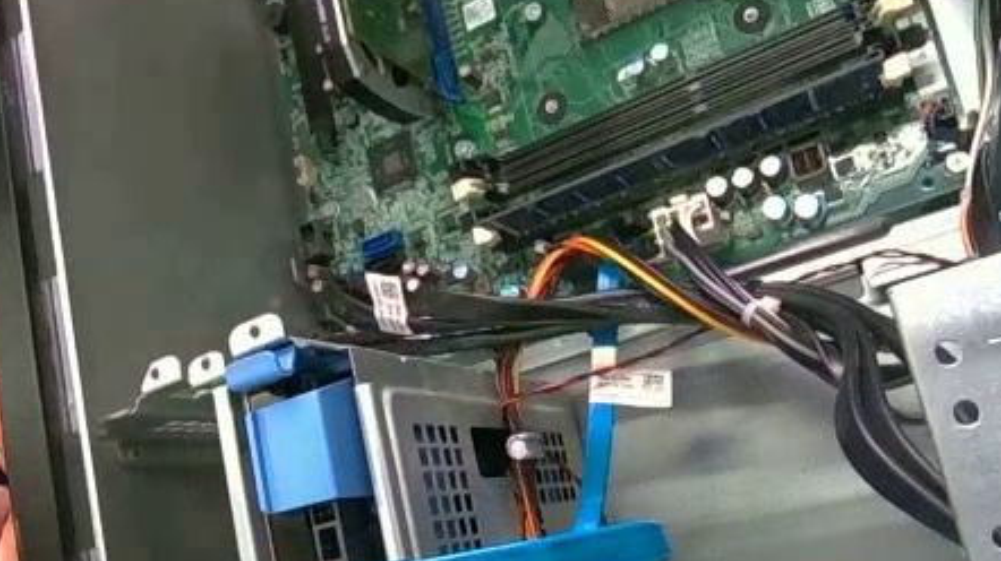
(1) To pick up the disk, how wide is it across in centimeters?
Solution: 2.8cm
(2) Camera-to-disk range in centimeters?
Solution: 21.5cm
